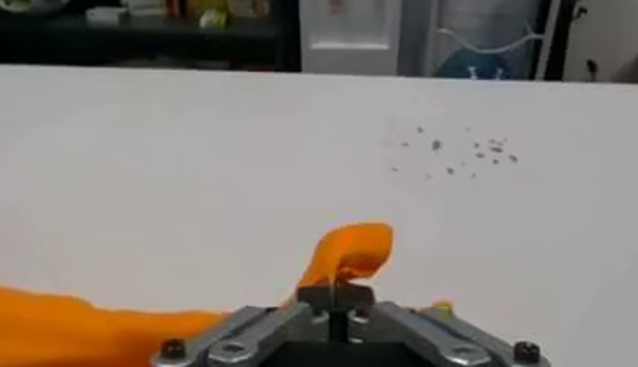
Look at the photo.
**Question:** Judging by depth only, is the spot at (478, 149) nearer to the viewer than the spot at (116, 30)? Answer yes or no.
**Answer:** yes

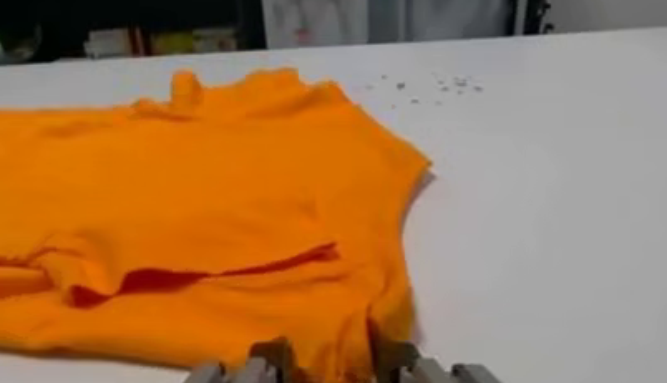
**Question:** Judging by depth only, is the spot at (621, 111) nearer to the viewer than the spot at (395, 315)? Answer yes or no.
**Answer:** no

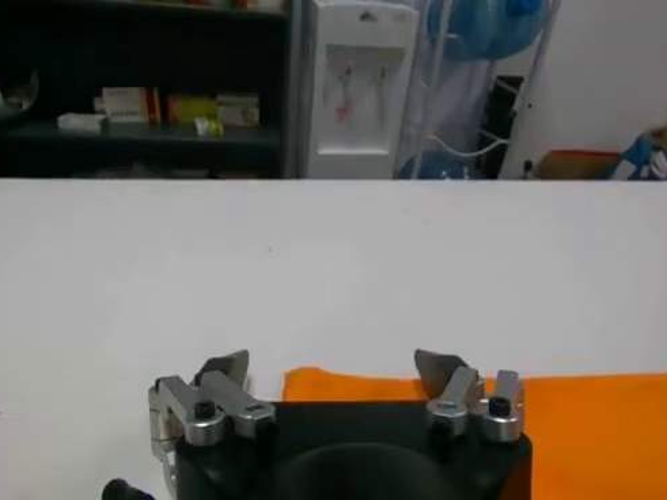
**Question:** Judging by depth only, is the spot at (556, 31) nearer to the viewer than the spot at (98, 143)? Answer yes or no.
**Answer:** no

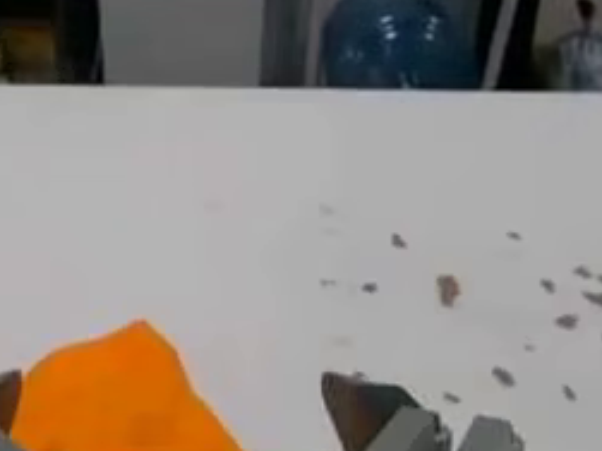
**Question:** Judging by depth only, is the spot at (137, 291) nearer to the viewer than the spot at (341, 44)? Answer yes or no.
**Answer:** yes

